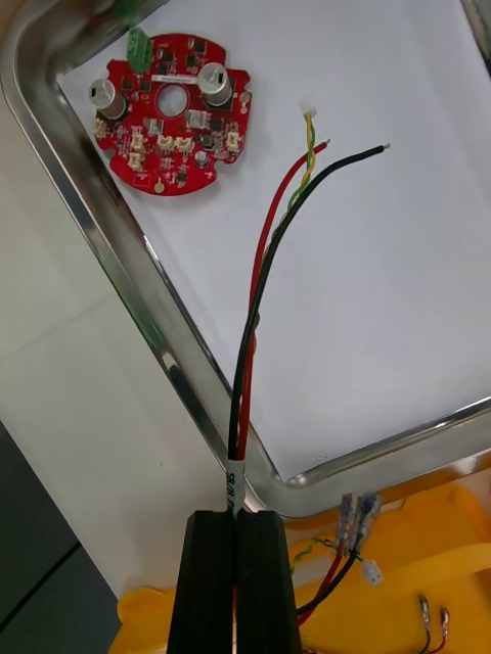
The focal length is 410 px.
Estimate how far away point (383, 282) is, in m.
0.243
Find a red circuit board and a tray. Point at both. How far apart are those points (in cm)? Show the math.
Red circuit board: at (172, 112), depth ≈ 23.2 cm
Tray: at (138, 307), depth ≈ 23.9 cm
Gap across the image ≈ 11.4 cm
Depth gap = 23.9 − 23.2 = 0.7 cm
Total distance = √(gap across the image² + depth gap²) = √(11.4² + 0.7²) = 11.4 cm
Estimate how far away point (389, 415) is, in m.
0.262
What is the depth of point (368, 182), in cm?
23.1
